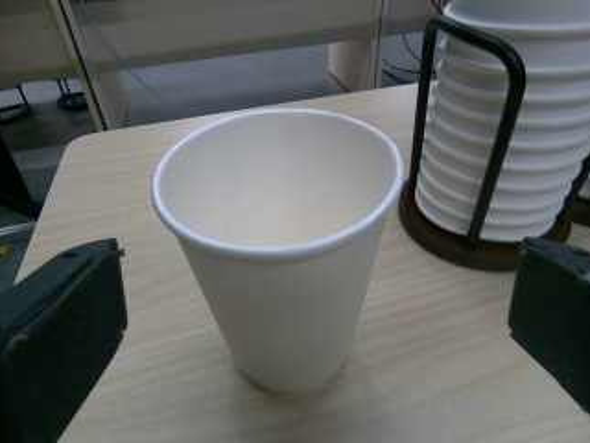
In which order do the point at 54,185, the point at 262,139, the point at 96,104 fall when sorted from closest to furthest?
the point at 262,139 < the point at 54,185 < the point at 96,104

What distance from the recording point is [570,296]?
0.065m

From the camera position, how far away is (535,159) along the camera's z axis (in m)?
0.203

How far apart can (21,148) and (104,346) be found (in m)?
1.812

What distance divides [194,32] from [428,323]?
142.7cm

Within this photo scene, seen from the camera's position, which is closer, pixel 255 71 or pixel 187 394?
pixel 187 394

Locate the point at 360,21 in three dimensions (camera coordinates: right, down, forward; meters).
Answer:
(0.246, -0.754, 1.508)

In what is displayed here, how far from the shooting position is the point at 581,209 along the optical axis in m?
0.263

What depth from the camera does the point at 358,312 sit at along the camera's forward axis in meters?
0.162

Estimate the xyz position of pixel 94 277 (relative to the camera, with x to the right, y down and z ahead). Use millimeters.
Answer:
(-38, 11, 76)

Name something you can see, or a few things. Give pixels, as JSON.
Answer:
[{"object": "single paper cup", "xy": [281, 240]}]

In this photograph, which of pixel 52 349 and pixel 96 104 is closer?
pixel 52 349

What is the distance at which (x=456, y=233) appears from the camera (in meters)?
0.248

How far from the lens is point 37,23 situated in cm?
122.0

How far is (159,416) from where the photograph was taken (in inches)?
6.87

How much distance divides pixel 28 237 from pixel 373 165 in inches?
50.31

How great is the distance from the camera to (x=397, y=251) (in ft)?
0.834
